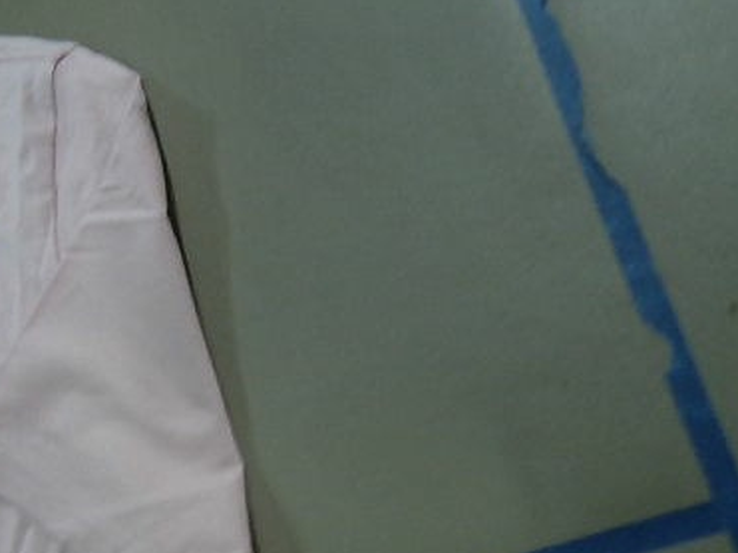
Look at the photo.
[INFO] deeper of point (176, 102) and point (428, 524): Point (176, 102).
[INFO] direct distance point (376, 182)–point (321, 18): 0.07 metres.
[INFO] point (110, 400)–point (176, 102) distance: 0.12 metres.
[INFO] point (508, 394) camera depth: 0.30 metres.
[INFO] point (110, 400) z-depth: 0.35 metres.
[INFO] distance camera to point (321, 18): 0.35 metres.
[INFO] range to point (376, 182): 0.33 metres.
